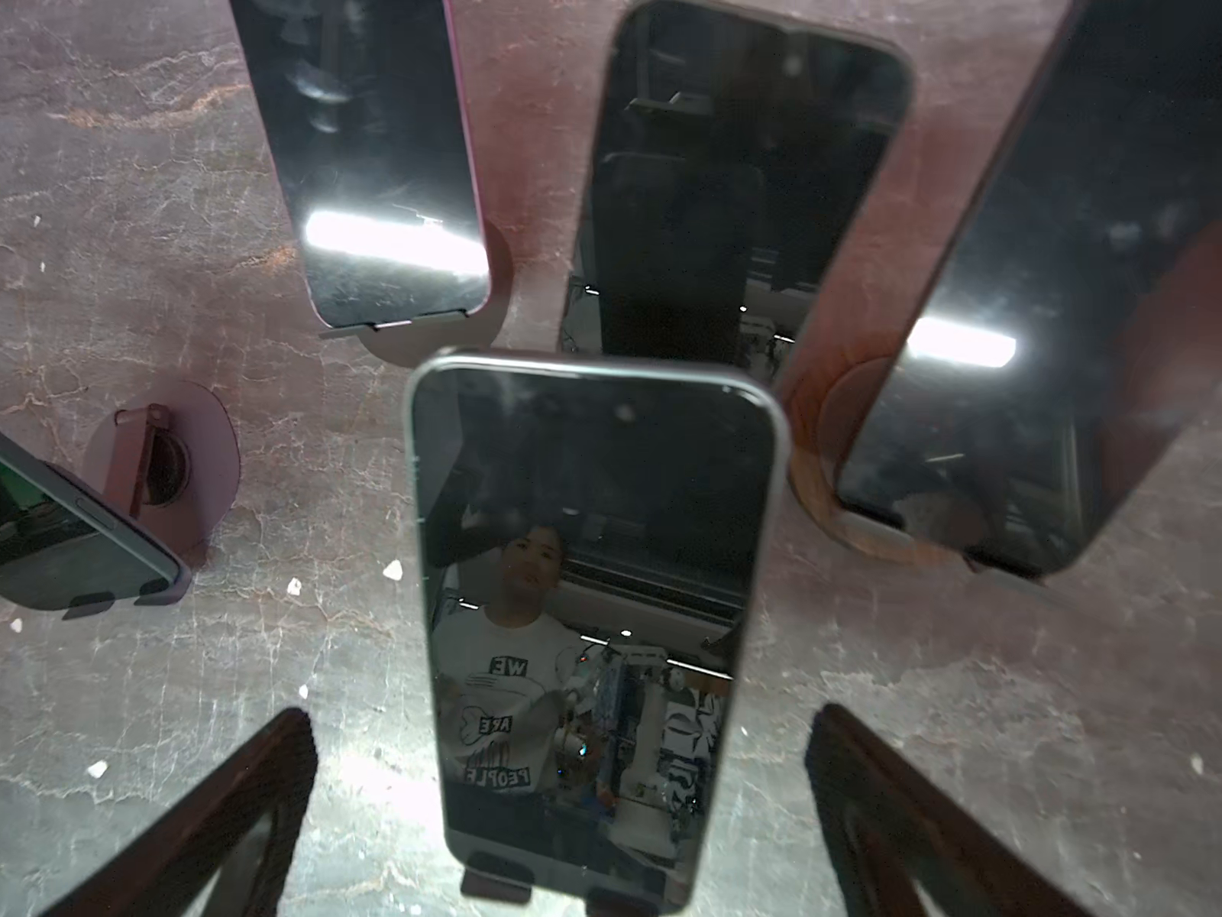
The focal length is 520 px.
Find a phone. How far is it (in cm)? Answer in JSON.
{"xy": [595, 620], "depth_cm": 11.1}
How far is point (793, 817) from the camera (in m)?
0.20
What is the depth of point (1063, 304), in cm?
13.9
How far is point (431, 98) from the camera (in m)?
0.17
